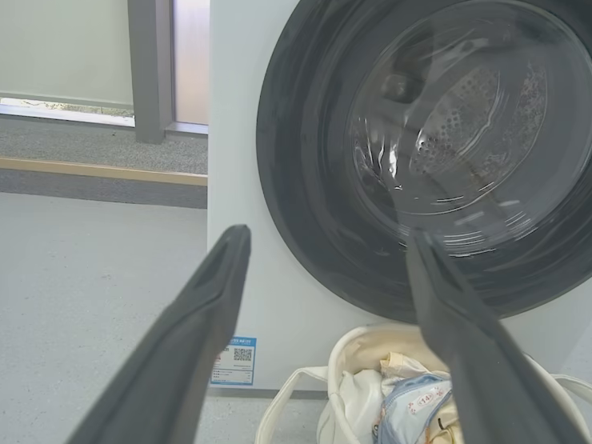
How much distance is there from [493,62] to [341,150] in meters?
0.200

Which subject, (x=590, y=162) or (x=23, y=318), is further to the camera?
(x=23, y=318)

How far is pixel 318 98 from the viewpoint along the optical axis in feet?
1.338

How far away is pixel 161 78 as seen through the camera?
120.7 centimetres

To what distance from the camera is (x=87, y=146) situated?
1257mm

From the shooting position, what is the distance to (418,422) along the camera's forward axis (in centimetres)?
48.0

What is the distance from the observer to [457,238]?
0.524 metres

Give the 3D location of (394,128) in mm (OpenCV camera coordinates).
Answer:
(118, -113, 463)

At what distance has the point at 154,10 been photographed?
43.21 inches

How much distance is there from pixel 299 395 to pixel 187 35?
106.3cm

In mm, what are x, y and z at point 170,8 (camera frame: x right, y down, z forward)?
(-370, -626, 1156)

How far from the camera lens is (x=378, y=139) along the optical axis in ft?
1.533

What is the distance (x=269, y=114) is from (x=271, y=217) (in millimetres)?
121

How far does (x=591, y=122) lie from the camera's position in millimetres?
428

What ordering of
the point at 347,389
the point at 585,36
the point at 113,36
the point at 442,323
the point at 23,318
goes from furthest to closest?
the point at 113,36 → the point at 23,318 → the point at 347,389 → the point at 585,36 → the point at 442,323

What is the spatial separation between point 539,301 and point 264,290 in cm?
36.1

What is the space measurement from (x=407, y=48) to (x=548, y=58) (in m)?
0.164

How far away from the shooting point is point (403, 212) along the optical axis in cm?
51.7

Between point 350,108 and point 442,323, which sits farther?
point 350,108

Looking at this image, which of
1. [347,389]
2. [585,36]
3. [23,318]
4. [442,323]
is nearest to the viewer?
[442,323]

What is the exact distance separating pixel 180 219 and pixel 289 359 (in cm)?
64.0

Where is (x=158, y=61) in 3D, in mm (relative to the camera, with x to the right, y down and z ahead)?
(-401, -469, 1168)

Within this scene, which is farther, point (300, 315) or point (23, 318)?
point (23, 318)
